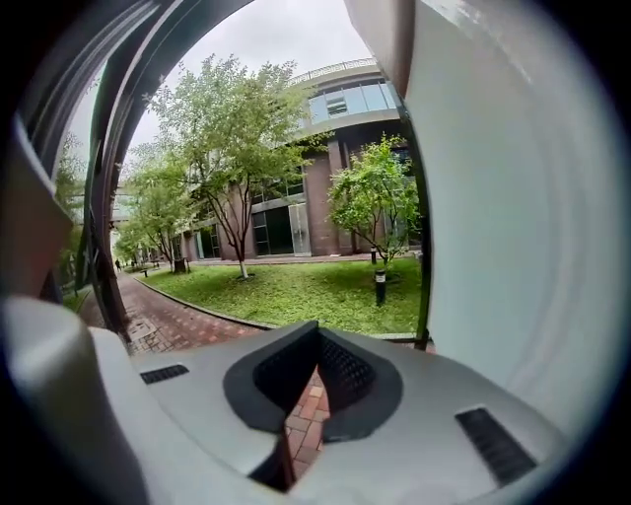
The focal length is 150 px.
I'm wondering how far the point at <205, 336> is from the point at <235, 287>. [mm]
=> 1932 mm
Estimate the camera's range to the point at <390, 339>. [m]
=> 1.250 m
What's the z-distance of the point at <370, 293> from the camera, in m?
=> 2.354 m
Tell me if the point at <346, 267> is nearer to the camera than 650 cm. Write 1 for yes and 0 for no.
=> 1
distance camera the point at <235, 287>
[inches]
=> 134.5 in
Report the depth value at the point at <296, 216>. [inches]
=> 274.0 in
